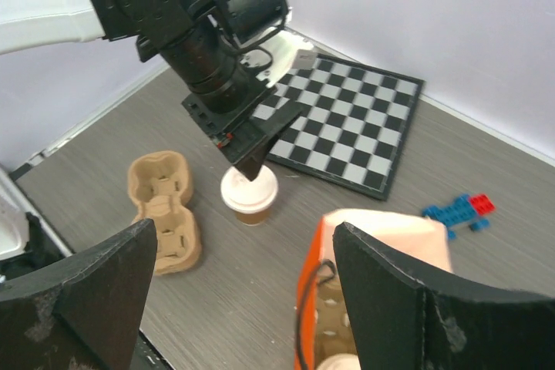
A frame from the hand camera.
1. you're the gripper. is the lid located at (x=249, y=196) less than 700 millimetres from your fingertips? Reply YES or NO.
YES.
